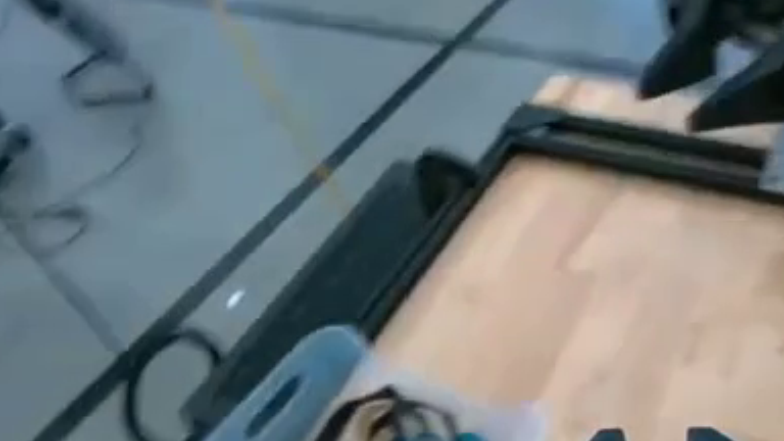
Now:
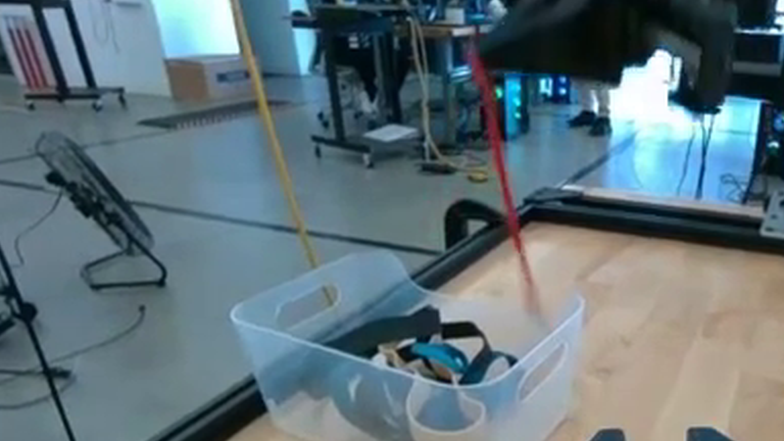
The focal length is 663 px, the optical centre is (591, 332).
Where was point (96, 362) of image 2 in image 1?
[108, 195]
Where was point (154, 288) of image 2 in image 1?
[142, 104]
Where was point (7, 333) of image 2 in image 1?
[11, 167]
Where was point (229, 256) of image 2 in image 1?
[213, 56]
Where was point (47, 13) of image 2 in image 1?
out of view
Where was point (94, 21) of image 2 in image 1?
out of view
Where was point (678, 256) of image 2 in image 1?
[670, 215]
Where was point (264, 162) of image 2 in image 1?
out of view
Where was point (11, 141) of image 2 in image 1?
out of view
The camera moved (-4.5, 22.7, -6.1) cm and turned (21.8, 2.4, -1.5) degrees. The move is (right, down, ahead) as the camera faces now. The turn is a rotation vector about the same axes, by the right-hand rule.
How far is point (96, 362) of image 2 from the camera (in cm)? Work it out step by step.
Match in image 1: (108, 195)
Lens distortion: small
With the camera's turn undone = (108, 195) rotated by (-21.8, -2.4, 1.5) degrees = (69, 437)
Shift in y = 437 - 362 = 75 px
Pixels from centre = 437 - 332 = 105 px
Depth = (focal length * move down - pixels from centre * move ahead) / shift = (663 * 22.7 - 105 * (-6.1)) / 75 = (15050.1 - (-640.5)) / 75 = 15690.6 / 75 = 209.2 cm
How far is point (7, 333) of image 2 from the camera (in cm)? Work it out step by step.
Match in image 1: (11, 167)
Lens distortion: too large to triangulate
Depth ≈ 221.7 cm
